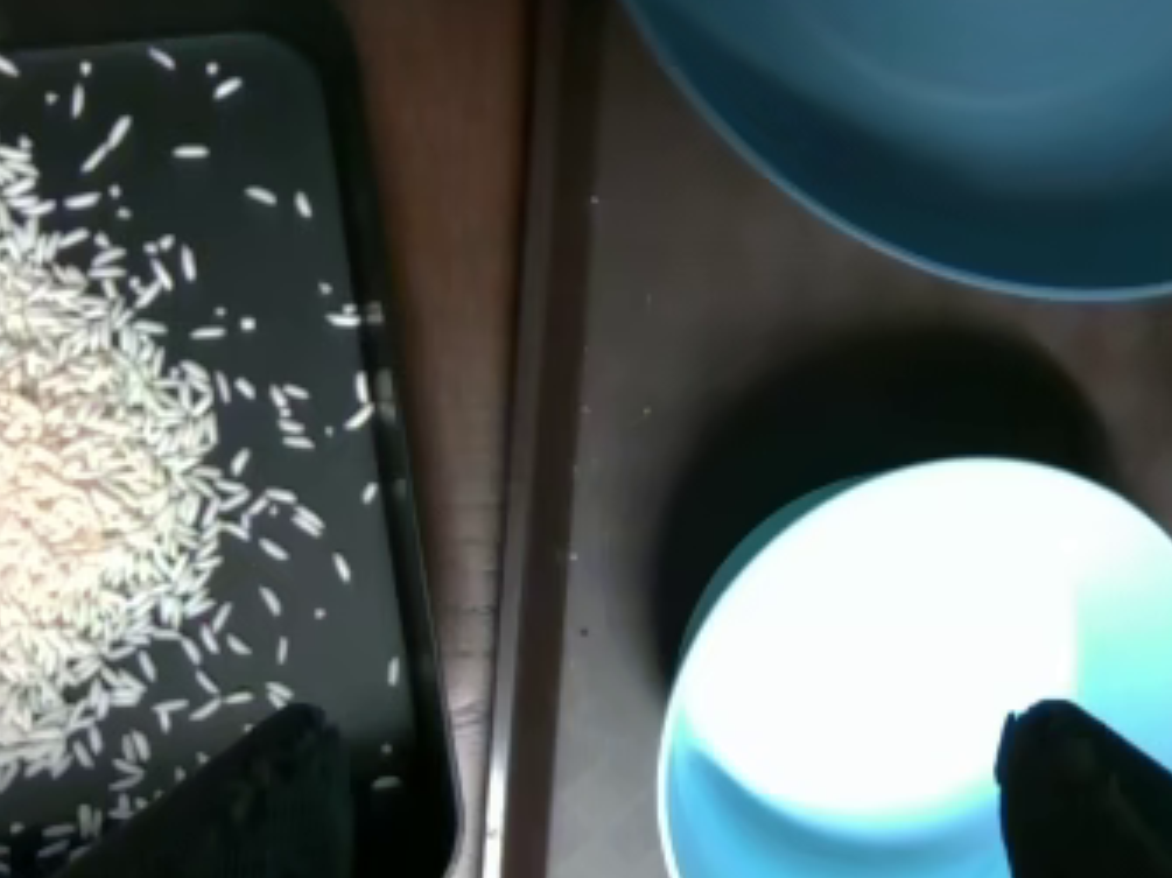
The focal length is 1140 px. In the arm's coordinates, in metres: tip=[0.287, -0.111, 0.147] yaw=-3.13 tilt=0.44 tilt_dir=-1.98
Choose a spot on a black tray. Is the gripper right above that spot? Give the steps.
Black tray: at (64, 5)
Where the gripper would land: (527, 478)
Gap right in the image ≈ -0.092 m
Gap up in the image ≈ 0.095 m
Image right, in the arm's axes = (cos(yaw), sin(yaw)) = (cos(-3.13), sin(-3.13)) = (-1.000, -0.012)
Image up, in the arm's axes = (-sin(yaw), cos(yaw)) = (0.012, -1.000)
Move = gap right · image right + gap up · image up = -0.092 · (-1.000, -0.012) + 0.095 · (0.012, -1.000) = (0.093, -0.094) m
Goal = tip + move = (0.287, -0.111) + (0.093, -0.094) = (0.380, -0.205) m
Length of the move = √(0.093² + (-0.094)²) = 0.132 m
Lined up (within 0.02 m)? 0.132 ≥ 0.02, so no
